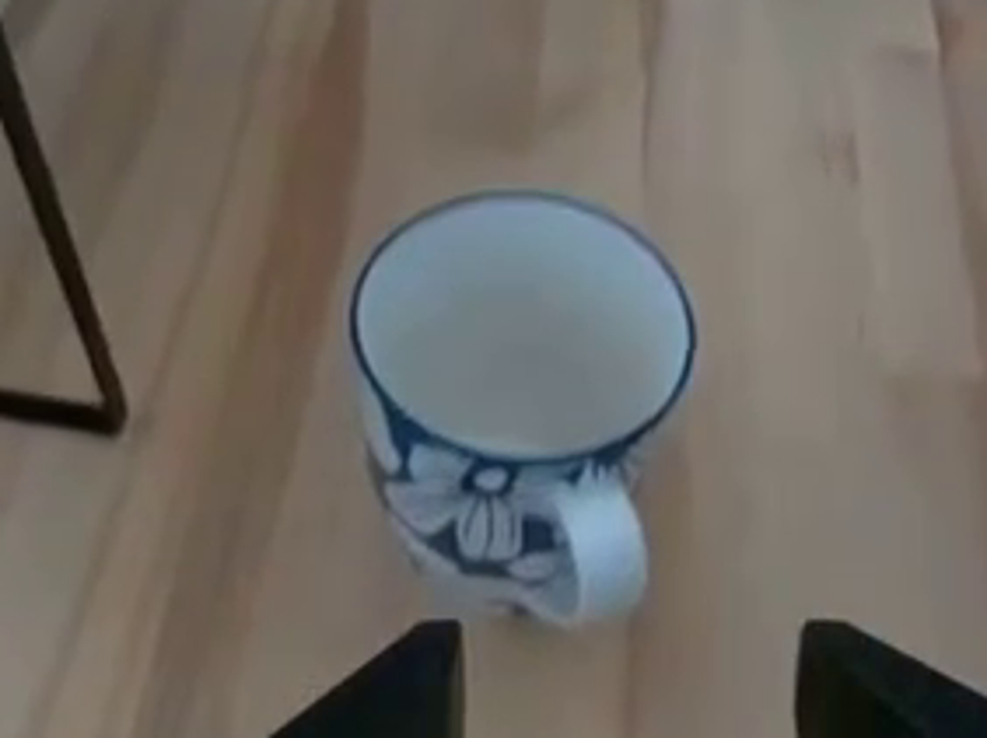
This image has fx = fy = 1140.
**Give the true size of the blue-and-white patterned mug at (x=519, y=299) along its longest axis.
(1) 6.3cm
(2) 10.7cm**
(2)

**Range to the blue-and-white patterned mug at (x=519, y=299)?
(1) 13.0cm
(2) 29.7cm
(3) 19.6cm
(4) 8.6cm**
(2)

**What's the grasp width for the blue-and-white patterned mug at (x=519, y=299)?
(1) 4.4cm
(2) 18.2cm
(3) 7.1cm
(4) 11.3cm**
(3)

